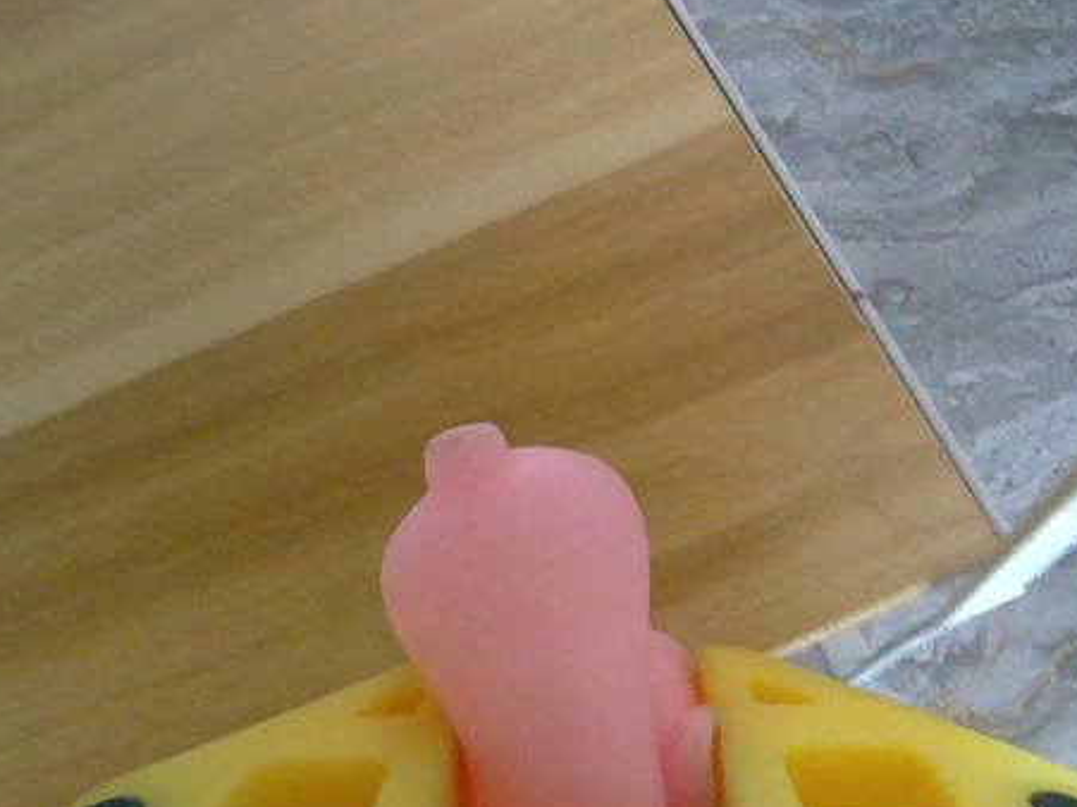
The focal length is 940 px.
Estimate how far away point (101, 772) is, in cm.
12.7
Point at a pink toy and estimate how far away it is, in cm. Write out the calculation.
Pixel: (517, 564)
Opposite edges: (442, 703), (679, 648)
Span in pixels = √((679 − 442)² + (703 − 648)²) = 243 px
True span ≈ 2.1 cm
Depth = focal length × true span ÷ span in pixels = 940 × 2.1 ÷ 243 = 8.1 cm
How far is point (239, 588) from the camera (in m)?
0.135
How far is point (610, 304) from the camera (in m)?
0.144
